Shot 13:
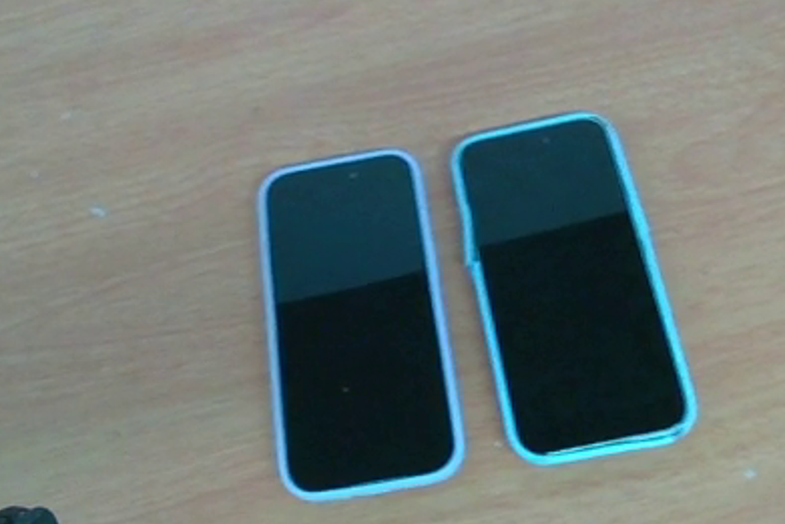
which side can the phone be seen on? right
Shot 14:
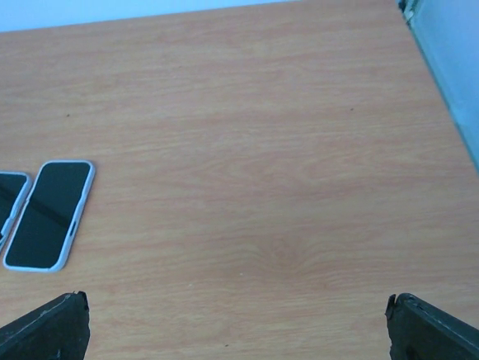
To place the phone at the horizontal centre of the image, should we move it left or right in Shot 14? right
